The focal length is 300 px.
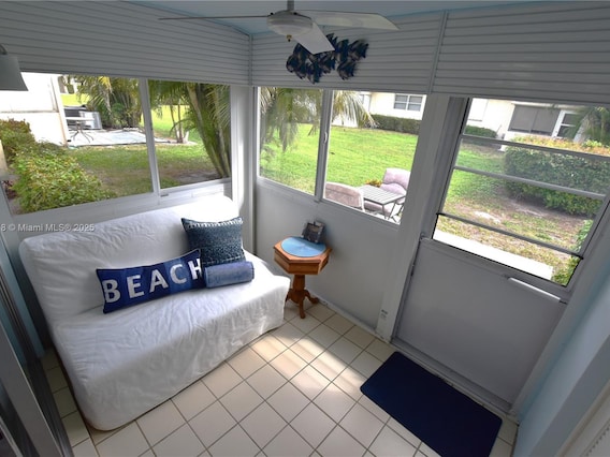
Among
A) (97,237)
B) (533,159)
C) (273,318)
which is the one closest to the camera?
(533,159)

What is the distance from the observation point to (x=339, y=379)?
7.26 feet

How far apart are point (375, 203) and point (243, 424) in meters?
1.80

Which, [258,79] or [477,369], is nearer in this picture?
[477,369]

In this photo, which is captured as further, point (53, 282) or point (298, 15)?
point (53, 282)

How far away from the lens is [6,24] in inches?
63.4

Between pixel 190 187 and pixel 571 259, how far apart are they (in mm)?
2894

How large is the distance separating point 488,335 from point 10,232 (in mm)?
3220

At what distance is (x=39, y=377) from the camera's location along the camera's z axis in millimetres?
1982

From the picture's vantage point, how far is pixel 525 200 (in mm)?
1808

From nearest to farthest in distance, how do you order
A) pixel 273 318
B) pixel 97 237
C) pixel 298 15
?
pixel 298 15, pixel 97 237, pixel 273 318

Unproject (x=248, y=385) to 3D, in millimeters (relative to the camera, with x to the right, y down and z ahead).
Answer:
(-395, 1097, 2100)

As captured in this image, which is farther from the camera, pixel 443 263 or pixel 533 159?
pixel 443 263

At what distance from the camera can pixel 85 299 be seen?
6.48ft

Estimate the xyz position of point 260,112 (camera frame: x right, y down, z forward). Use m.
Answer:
(-0.45, -1.16, 2.99)

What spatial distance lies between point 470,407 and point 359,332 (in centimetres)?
93

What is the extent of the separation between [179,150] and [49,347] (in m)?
1.86

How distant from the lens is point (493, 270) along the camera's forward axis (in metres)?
1.94

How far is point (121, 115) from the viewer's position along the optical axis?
2.32 metres

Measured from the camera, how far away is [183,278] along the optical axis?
2.24 meters

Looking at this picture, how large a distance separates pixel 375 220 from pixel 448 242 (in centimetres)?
55

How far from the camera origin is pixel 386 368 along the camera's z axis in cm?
233

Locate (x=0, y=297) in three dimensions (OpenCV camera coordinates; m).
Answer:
(-1.83, 0.42, 1.78)
